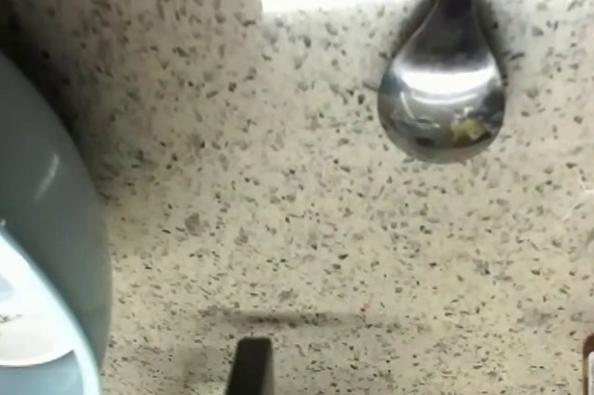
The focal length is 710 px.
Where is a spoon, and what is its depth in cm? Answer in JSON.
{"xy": [441, 87], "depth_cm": 21.3}
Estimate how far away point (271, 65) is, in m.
0.23
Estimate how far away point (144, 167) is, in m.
0.28
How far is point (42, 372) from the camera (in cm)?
29.5
